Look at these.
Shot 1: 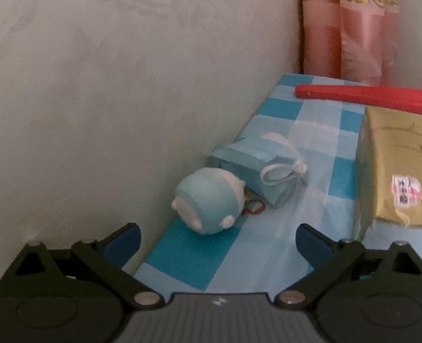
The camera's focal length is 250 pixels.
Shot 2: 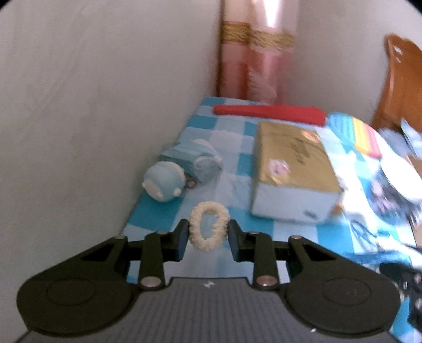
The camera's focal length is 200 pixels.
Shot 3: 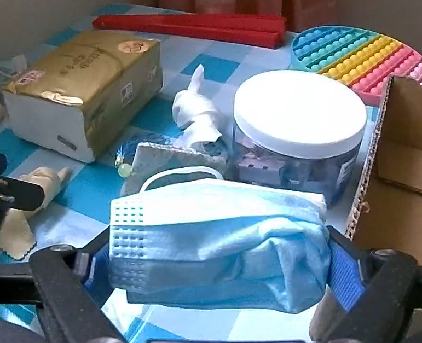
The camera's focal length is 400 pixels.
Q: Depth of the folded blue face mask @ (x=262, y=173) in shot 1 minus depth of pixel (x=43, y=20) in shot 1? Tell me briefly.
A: Around 4in deeper.
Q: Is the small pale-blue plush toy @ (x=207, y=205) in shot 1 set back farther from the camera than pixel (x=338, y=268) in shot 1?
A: Yep.
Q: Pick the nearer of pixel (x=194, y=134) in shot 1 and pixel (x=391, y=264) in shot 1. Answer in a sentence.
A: That's pixel (x=391, y=264) in shot 1.
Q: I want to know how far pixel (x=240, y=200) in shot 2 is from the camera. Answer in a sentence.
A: Its depth is about 10in.
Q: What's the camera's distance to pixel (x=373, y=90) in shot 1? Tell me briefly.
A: Somewhere near 12in.
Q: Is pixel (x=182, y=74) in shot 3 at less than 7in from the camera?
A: Nope.
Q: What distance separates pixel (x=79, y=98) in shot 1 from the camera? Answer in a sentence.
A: Pixel (x=79, y=98) in shot 1 sits about 4in away.
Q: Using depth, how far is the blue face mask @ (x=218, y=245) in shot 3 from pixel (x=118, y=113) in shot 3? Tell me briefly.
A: Somewhere around 11in.
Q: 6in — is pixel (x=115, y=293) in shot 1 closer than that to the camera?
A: Yep.
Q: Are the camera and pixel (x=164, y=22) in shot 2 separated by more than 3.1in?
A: Yep.
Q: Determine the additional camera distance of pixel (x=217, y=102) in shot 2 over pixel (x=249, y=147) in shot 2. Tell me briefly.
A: Something like 6in.
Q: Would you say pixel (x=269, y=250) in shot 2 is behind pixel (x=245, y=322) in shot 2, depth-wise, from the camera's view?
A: Yep.
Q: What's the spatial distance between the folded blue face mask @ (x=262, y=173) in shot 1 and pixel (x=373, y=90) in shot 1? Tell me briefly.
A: ~12in
